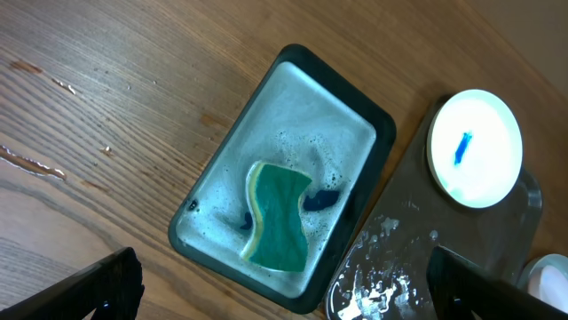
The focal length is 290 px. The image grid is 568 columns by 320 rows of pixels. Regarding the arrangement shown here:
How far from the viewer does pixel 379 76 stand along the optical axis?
1.416 feet

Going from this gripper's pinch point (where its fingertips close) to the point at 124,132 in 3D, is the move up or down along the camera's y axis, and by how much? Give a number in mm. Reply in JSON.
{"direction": "up", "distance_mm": 64}

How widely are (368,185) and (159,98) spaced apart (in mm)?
286

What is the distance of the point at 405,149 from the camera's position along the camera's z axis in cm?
43.3

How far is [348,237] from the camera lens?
1.237ft

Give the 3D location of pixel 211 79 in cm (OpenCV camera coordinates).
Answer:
(-8.7, -9.6, 34.3)

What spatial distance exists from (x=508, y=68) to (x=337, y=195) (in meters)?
0.447

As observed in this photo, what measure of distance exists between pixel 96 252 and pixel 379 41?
459mm

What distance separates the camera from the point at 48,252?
0.889 feet

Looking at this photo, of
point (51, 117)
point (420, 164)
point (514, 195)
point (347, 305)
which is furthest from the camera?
point (514, 195)

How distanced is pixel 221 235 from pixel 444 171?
0.350m

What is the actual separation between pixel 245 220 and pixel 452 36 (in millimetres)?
472

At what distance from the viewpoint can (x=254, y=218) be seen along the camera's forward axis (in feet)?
1.102

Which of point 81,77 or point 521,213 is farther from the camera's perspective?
point 521,213

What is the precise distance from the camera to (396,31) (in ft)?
1.492

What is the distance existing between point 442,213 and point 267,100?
0.319 meters

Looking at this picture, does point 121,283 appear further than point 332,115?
No

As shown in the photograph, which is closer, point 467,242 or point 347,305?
point 347,305

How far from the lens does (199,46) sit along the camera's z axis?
34.2 cm

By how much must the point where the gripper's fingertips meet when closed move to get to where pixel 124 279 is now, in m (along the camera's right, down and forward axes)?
(-0.048, 0.002, -0.009)

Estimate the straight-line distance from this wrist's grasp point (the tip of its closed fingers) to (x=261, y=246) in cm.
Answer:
24.4

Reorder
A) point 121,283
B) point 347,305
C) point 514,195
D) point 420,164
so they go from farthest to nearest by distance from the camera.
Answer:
point 514,195 → point 420,164 → point 347,305 → point 121,283

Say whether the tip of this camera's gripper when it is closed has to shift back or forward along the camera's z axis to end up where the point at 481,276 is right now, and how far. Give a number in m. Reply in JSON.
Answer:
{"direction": "back", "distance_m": 0.024}

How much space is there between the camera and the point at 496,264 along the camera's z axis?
470 mm

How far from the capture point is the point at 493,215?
0.480 m

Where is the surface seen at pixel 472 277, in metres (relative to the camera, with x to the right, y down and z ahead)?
(0.048, 0.030, 0.072)

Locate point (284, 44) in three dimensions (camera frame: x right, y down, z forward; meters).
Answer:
(0.000, -0.154, 0.382)
